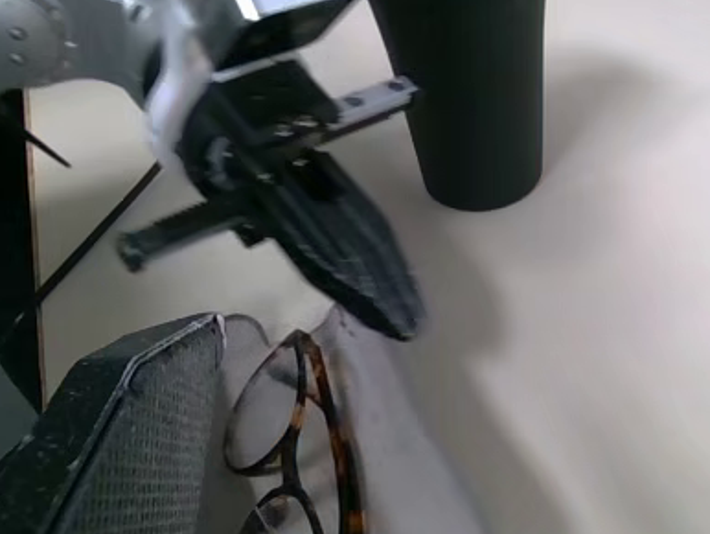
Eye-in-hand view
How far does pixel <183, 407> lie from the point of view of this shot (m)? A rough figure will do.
0.09 m
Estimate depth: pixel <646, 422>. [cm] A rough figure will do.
24 cm
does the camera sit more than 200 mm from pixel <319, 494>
yes
